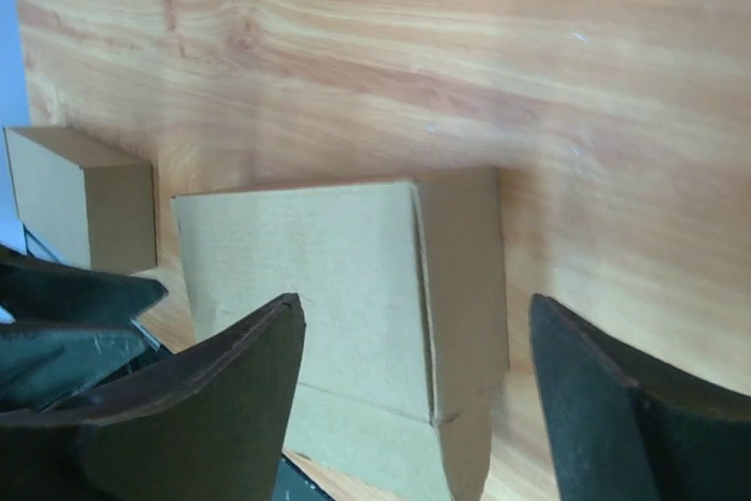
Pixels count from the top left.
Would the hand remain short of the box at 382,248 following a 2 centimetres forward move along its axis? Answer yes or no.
yes
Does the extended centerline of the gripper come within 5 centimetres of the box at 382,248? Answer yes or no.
yes
